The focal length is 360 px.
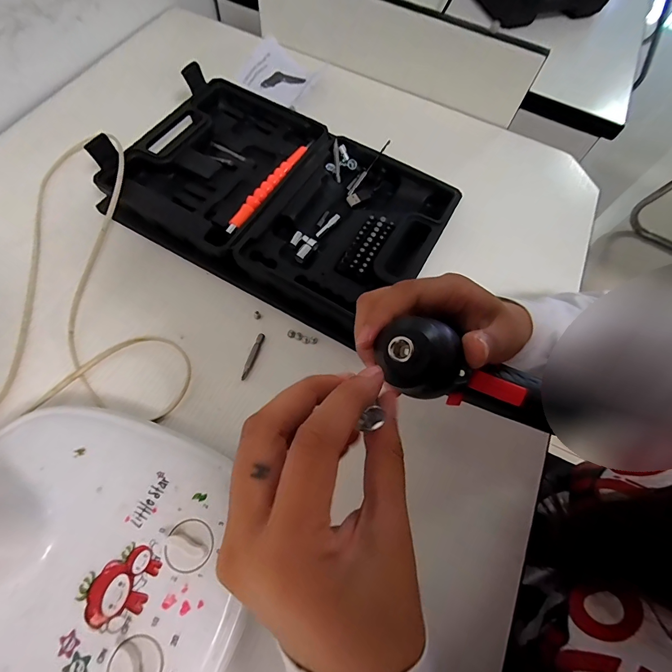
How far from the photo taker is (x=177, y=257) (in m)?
0.381

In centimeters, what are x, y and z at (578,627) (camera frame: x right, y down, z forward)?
(15.0, 18.1, 22.3)

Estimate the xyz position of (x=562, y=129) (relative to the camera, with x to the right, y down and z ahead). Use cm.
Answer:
(34.3, -31.3, 54.5)

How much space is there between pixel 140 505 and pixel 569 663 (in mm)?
285

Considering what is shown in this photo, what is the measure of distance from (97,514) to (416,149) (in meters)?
0.642

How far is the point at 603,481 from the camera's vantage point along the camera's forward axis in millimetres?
270

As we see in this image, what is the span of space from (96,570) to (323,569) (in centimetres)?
20.8

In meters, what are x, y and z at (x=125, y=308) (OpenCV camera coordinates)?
(-0.209, -0.027, 0.357)

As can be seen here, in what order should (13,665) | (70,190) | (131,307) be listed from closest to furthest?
(13,665) → (131,307) → (70,190)

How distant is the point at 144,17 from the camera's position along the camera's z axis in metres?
0.539

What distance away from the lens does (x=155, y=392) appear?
319 mm

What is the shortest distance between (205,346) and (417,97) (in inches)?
18.45

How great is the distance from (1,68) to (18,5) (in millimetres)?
71

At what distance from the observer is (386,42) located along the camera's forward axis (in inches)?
19.27

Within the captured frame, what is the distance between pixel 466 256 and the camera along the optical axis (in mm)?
836

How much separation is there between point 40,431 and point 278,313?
0.208m

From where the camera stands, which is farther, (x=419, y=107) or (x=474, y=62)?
(x=419, y=107)

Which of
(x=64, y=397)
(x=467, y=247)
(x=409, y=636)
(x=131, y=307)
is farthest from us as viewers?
(x=467, y=247)

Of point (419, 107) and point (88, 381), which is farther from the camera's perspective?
point (419, 107)

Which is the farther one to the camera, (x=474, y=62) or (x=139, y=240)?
(x=474, y=62)

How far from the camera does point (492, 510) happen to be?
0.308m

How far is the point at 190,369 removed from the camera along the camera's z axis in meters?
0.326

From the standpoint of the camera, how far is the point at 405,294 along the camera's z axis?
0.190 meters
